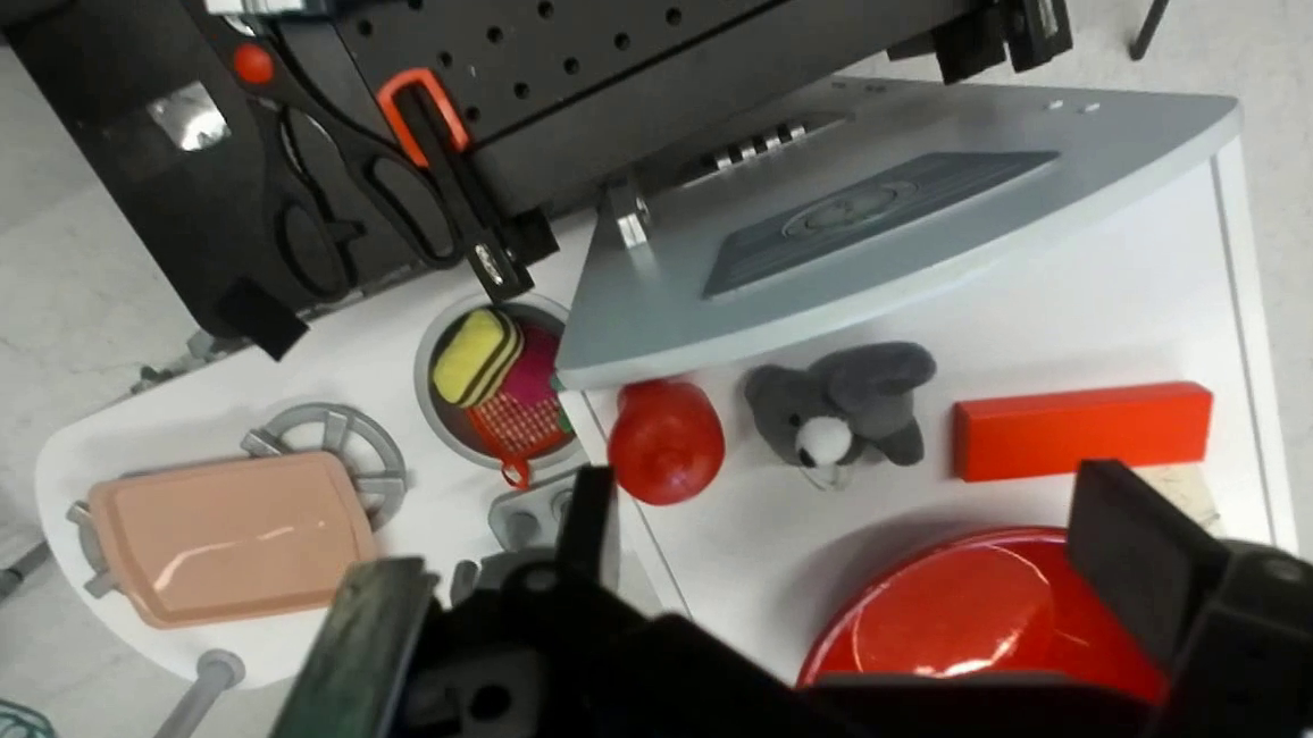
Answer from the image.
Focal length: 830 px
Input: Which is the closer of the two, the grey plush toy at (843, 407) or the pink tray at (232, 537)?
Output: the grey plush toy
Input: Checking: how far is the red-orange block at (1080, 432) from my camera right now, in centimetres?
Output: 31.2cm
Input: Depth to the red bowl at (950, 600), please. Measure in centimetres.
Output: 35.0cm
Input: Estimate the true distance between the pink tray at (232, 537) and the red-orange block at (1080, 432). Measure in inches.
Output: 27.6in
